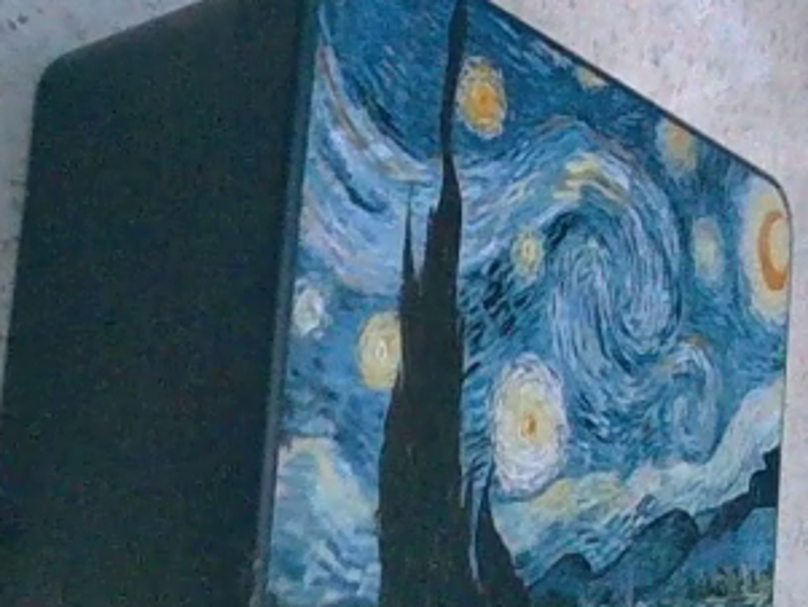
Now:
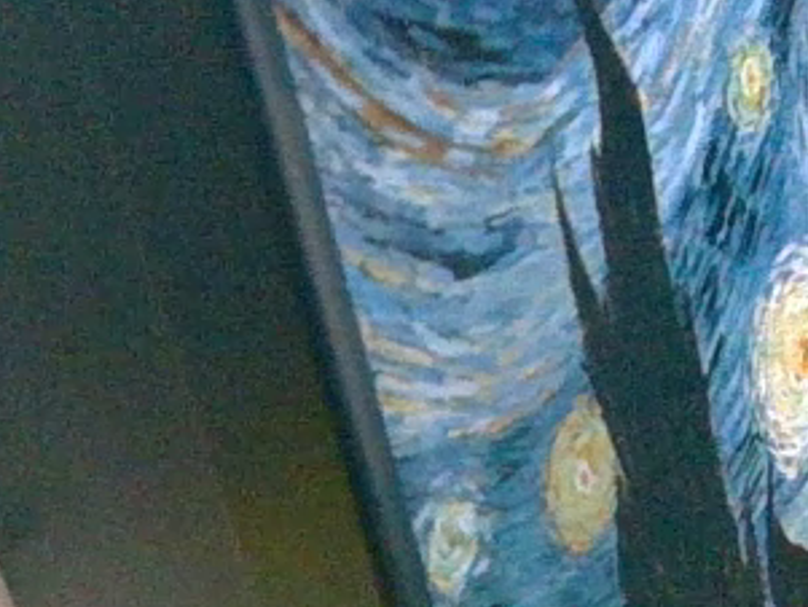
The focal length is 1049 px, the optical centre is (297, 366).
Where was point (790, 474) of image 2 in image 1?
[504, 485]
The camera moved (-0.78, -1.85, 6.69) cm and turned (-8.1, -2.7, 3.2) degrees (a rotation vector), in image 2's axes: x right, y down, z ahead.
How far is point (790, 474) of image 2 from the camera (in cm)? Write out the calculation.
Match in image 1: (504, 485)
Lens distortion: small
Without the rotation = (504, 485) rotated by (8.1, 2.7, -3.2) degrees = (557, 324)
Parallax in x = 557 − 790 = -233 px
Pixels from centre = 557 − 297 = 260 px
Depth = (focal length × move right − pixels from centre × move ahead) ÷ parallax = (1049 × (-0.78) − 260 × 6.69) ÷ (-233) = (-818.22 − 1739.4) ÷ (-233) = -2557.62 ÷ (-233) = 11.0 cm
